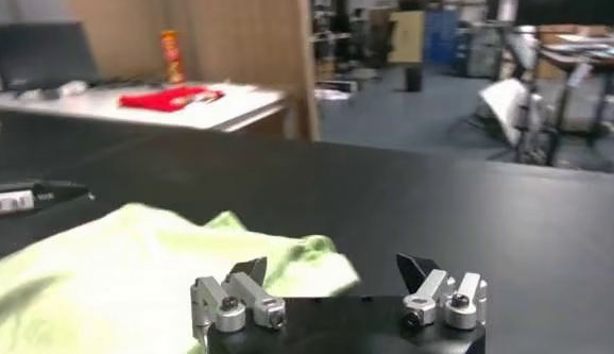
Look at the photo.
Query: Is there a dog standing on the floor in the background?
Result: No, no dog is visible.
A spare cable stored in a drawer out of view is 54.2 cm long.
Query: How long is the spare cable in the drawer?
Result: 54.2 cm
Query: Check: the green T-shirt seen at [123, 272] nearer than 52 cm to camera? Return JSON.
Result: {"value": true}
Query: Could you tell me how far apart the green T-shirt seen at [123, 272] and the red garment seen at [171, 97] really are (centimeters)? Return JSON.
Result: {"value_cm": 87.3}
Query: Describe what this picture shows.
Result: A gripper's two metal-jointed fingers are near a crumpled light cloth on a dark table, with a white desk and a cluttered workspace blurred behind.
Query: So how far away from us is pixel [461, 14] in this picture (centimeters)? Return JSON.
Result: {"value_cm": 646.1}
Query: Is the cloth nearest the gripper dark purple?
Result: No, it's pale green.
